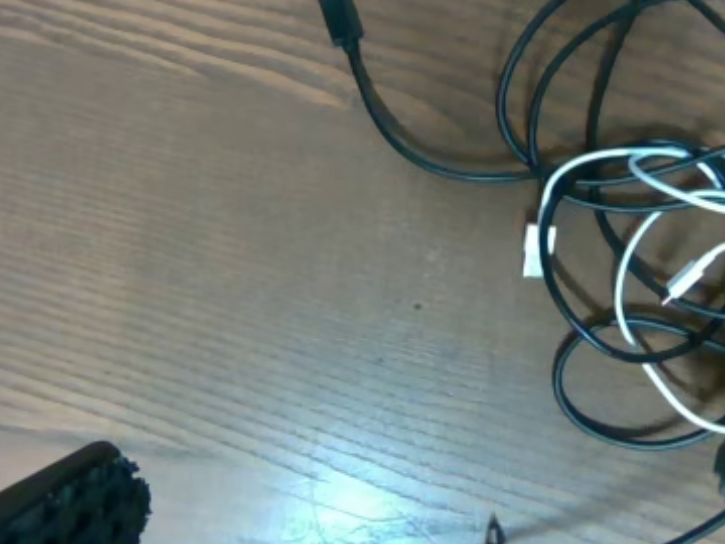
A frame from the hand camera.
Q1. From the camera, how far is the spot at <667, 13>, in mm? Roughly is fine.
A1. 309

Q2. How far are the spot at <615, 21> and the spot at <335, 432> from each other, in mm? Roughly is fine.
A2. 248

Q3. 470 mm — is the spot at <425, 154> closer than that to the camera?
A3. Yes.

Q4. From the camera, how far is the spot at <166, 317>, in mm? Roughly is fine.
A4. 338

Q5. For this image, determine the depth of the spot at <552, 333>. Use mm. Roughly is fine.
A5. 310

